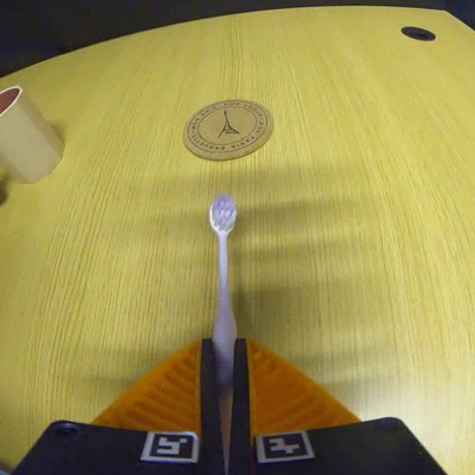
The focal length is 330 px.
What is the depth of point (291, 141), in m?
0.291
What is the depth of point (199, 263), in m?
0.240
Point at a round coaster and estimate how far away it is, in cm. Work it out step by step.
Pixel: (230, 128)
Endpoints: (185, 129), (271, 129)
Size in the image = 271 - 185 = 86 px
Physical size ≈ 8.5 cm
Depth = focal length · physical size / size in the image = 330 · 8.5 / 86 = 32.6 cm
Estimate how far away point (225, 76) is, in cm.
37.9
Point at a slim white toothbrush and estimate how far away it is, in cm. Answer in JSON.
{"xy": [225, 206], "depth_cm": 19.9}
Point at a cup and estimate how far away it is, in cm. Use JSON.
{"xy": [8, 128], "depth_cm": 28.1}
